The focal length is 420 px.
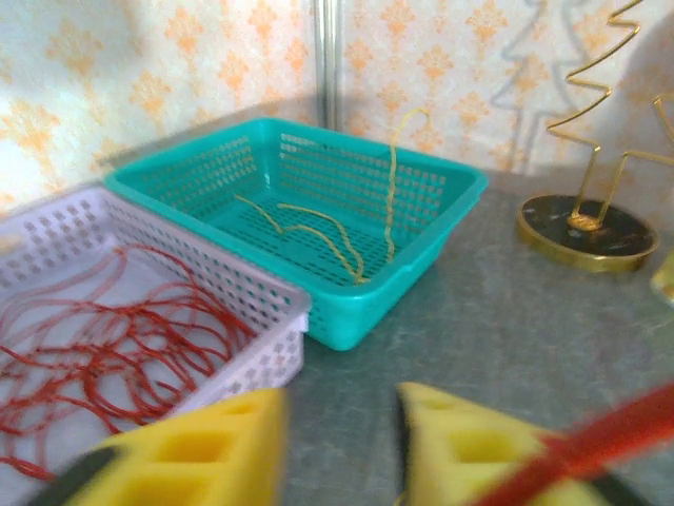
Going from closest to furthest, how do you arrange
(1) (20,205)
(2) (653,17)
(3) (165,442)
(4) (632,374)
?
(3) (165,442)
(4) (632,374)
(1) (20,205)
(2) (653,17)

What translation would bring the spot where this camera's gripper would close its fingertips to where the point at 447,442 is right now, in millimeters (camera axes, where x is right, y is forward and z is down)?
(18, -25, -3)

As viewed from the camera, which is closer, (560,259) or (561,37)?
(560,259)

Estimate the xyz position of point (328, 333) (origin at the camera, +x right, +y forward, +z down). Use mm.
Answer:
(-3, 357, 69)

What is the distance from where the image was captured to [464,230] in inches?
21.37

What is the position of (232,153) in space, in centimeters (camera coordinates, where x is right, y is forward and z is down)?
(-13.7, 56.9, -13.8)

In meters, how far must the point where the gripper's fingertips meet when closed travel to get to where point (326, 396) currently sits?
0.260

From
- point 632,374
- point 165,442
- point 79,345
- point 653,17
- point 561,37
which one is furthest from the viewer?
point 561,37

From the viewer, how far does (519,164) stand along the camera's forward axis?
0.656 metres

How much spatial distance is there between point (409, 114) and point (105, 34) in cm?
47.0

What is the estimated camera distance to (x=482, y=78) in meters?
0.624

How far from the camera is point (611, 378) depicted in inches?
13.77

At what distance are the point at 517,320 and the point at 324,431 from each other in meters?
0.221

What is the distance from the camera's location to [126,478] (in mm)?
59

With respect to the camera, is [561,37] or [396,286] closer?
[396,286]

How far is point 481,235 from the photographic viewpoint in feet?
1.741

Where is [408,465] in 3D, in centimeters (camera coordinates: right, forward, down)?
(1.3, 7.0, 3.6)

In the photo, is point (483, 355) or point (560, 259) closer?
point (483, 355)

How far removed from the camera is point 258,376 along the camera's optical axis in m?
0.303

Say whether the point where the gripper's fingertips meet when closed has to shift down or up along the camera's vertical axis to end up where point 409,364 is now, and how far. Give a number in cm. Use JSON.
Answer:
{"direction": "down", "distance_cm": 6.3}

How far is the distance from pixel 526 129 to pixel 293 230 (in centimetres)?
38.9

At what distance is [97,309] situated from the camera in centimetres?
41.0

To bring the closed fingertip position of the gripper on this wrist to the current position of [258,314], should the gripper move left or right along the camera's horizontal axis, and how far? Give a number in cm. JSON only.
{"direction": "left", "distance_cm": 6.7}

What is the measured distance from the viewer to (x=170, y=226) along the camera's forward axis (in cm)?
40.0

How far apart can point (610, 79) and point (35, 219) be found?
71.1 cm

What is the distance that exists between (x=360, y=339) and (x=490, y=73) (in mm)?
467

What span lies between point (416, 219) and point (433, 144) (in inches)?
11.11
